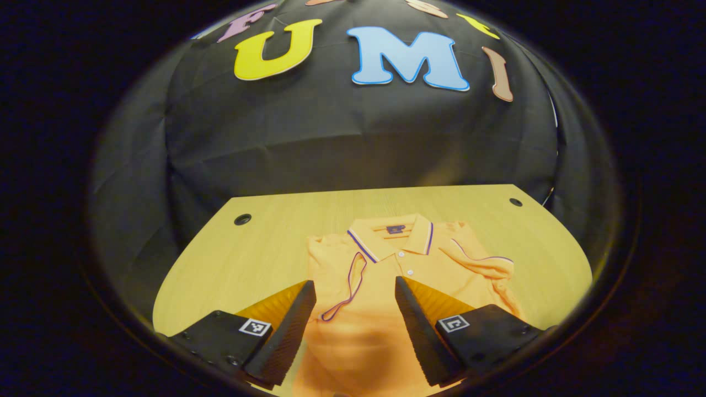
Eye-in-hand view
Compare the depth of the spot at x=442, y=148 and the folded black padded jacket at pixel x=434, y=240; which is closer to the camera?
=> I don't see the folded black padded jacket anywhere in the frame.
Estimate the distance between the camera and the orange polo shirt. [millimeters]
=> The orange polo shirt has a depth from the camera of 261 millimetres.
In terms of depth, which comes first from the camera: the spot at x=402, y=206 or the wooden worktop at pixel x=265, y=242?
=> From the camera's viewpoint, the closer of the spot at x=402, y=206 and the wooden worktop at pixel x=265, y=242 is the wooden worktop at pixel x=265, y=242.
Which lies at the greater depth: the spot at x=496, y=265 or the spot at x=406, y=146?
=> Of the spot at x=496, y=265 and the spot at x=406, y=146, the one farther from the camera is the spot at x=406, y=146.
